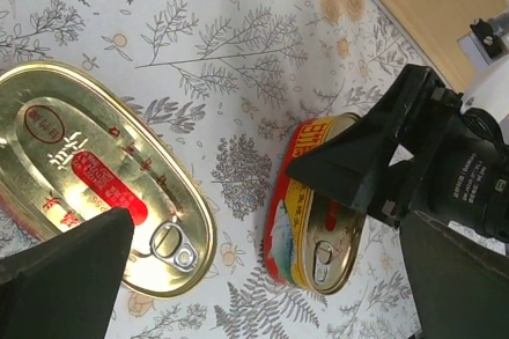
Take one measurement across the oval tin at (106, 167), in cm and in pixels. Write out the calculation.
Actual size ≈ 7.5 cm
Edge pixels: (38, 238), (146, 127)
Size in the image = √((146 − 38)² + (238 − 127)²) = 155 px
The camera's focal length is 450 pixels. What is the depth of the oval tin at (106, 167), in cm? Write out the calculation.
Distance = focal length × actual size ÷ size in the image = 450 × 7.5 ÷ 155 = 21.8 cm
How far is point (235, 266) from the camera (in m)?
0.33
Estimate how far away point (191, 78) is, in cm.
31.1
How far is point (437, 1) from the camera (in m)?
0.45
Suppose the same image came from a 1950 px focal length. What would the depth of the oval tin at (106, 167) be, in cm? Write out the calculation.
Distance = focal length × actual size ÷ size in the image = 1950 × 7.5 ÷ 155 = 94.4 cm
